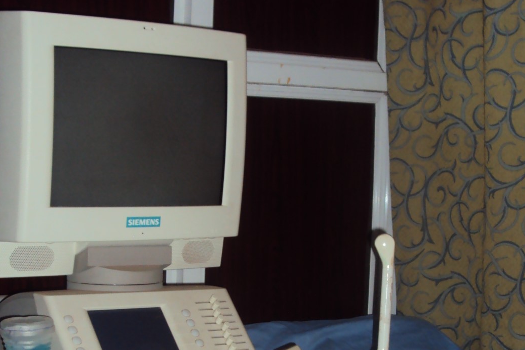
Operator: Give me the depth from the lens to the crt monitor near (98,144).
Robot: 205cm
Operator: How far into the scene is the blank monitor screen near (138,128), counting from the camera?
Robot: 208cm
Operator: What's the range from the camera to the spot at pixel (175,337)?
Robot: 209cm
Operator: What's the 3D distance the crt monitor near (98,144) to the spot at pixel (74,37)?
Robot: 17cm
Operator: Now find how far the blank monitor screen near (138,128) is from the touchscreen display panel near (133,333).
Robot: 33cm
